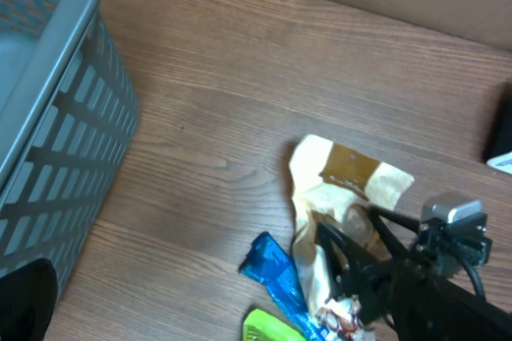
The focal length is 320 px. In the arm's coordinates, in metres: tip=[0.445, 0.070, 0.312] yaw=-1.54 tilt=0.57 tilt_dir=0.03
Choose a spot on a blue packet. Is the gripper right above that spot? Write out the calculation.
Blue packet: at (268, 266)
Where the gripper would land: (216, 220)
Offset right in the image ~ 0.064 m
Offset up in the image ~ -0.055 m
Image right, in the arm's axes = (cos(yaw), sin(yaw)) = (cos(-1.54), sin(-1.54)) = (0.031, -1.000)
Image up, in the arm's axes = (-sin(yaw), cos(yaw)) = (1.000, 0.031)
Move = offset right * image right + offset up * image up = 0.064 * (0.031, -1.000) + (-0.055) * (1.000, 0.031) = (-0.053, -0.066) m
New position = tip + move = (0.445, 0.070) + (-0.053, -0.066) = (0.392, 0.004) m
Length of the move = sqrt((-0.053)**2 + (-0.066)**2) = 0.085 m
Lined up (within 0.02 m)? 0.085 >= 0.02, so no
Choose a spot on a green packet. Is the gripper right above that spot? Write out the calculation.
Green packet: at (257, 325)
Where the gripper would land: (216, 220)
Offset right in the image ~ 0.052 m
Offset up in the image ~ -0.128 m
Image right, in the arm's axes = (cos(yaw), sin(yaw)) = (cos(-1.54), sin(-1.54)) = (0.031, -1.000)
Image up, in the arm's axes = (-sin(yaw), cos(yaw)) = (1.000, 0.031)
Move = offset right * image right + offset up * image up = 0.052 * (0.031, -1.000) + (-0.128) * (1.000, 0.031) = (-0.126, -0.056) m
New position = tip + move = (0.445, 0.070) + (-0.126, -0.056) = (0.319, 0.014) m
Length of the move = sqrt((-0.126)**2 + (-0.056)**2) = 0.138 m
Lined up (within 0.02 m)? 0.138 >= 0.02, so no
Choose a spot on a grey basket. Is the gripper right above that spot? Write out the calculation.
Grey basket: at (22, 108)
Where the gripper would land: (216, 220)
Offset right in the image ~ -0.089 m
Offset up in the image ~ 0.064 m
Image right, in the arm's axes = (cos(yaw), sin(yaw)) = (cos(-1.54), sin(-1.54)) = (0.031, -1.000)
Image up, in the arm's axes = (-sin(yaw), cos(yaw)) = (1.000, 0.031)
Move = offset right * image right + offset up * image up = -0.089 * (0.031, -1.000) + 0.064 * (1.000, 0.031) = (0.061, 0.091) m
New position = tip + move = (0.445, 0.070) + (0.061, 0.091) = (0.506, 0.161) m
Length of the move = sqrt(0.061**2 + 0.091**2) = 0.110 m
Lined up (within 0.02 m)? 0.110 >= 0.02, so no
